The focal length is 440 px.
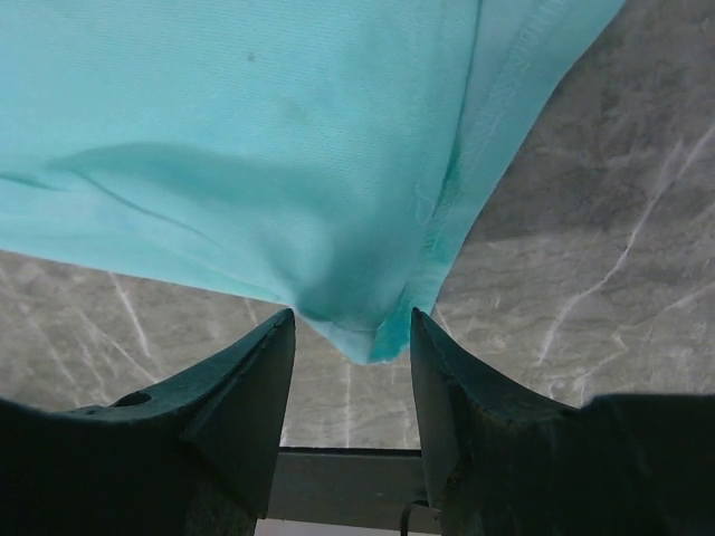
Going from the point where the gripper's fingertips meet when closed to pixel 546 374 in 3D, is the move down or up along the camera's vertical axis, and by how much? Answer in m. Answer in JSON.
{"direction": "down", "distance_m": 0.032}

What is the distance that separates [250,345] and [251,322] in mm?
122

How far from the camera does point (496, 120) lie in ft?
0.433

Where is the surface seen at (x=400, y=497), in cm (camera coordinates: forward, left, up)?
(31.8, -2.5, -16.9)

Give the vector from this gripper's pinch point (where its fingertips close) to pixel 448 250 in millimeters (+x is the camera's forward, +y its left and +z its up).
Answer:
(18, -37, 24)

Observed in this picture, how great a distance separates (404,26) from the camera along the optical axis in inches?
4.75

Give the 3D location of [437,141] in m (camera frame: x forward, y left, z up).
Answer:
(0.139, -0.023, 0.040)

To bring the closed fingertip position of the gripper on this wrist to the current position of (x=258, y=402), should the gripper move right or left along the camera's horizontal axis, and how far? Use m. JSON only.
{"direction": "left", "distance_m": 0.019}

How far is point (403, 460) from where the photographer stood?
28.4 centimetres

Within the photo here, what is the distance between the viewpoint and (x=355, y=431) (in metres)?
0.276

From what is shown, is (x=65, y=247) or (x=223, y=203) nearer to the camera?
(x=223, y=203)

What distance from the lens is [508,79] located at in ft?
0.408

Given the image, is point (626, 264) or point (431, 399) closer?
point (431, 399)

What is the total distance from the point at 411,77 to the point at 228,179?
79 mm

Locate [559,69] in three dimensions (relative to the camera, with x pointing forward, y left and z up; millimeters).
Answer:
(120, -53, 54)

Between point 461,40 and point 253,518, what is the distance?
0.131m

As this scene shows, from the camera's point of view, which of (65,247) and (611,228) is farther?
(65,247)

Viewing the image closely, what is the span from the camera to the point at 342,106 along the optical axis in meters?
0.139

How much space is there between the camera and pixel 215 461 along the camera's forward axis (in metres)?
0.074

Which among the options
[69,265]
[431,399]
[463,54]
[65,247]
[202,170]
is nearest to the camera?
[431,399]

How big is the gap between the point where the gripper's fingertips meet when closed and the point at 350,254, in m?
0.034

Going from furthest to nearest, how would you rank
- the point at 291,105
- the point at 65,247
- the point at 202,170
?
the point at 65,247 > the point at 202,170 > the point at 291,105

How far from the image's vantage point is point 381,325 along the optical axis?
0.642 ft

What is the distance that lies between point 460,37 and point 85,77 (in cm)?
13.0

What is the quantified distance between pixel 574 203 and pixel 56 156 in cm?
20.0

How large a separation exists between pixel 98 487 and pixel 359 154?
4.74 inches

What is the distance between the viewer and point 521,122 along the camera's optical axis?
0.131 m
